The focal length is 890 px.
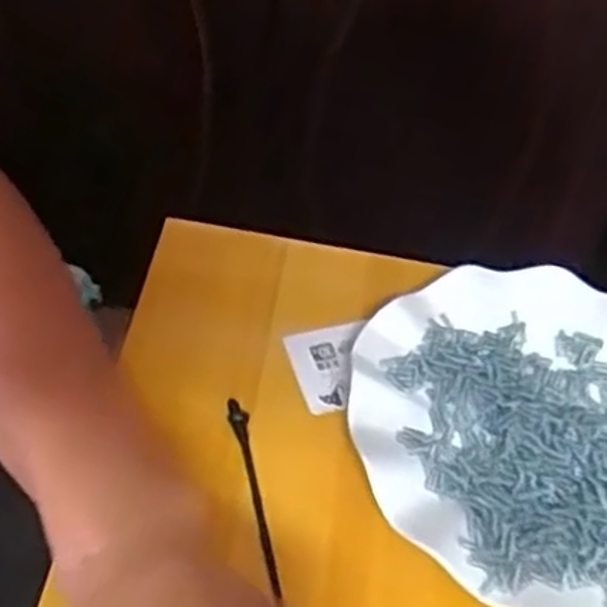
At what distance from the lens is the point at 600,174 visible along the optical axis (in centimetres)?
77.7

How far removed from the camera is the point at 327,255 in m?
0.88

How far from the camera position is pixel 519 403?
0.46 metres

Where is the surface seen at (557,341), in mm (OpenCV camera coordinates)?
(131, 19, 489)

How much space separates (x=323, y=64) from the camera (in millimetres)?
737

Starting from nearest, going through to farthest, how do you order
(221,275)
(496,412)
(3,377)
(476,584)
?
(3,377) < (476,584) < (496,412) < (221,275)

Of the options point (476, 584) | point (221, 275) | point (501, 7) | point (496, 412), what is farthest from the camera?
point (221, 275)

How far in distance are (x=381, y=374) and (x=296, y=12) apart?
1.218ft

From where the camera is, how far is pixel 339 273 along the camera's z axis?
878mm

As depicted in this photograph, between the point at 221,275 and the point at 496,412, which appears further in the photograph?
the point at 221,275

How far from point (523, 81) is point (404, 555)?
1.460ft

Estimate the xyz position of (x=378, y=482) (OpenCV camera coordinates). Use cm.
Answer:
(3.3, 8.1, 41.8)

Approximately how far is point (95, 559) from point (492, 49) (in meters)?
0.55

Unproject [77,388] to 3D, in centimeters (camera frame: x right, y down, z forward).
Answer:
(-8.9, 3.3, 34.3)

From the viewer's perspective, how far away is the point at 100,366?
0.35 m

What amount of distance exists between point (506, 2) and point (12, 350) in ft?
1.62

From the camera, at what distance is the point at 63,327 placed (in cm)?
35.8

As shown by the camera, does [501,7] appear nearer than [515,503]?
No

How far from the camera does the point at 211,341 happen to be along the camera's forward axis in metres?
0.93

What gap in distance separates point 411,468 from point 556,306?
0.420 feet

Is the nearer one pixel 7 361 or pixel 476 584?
pixel 7 361

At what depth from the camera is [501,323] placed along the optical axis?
0.49 meters

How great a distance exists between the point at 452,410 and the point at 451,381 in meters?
0.01
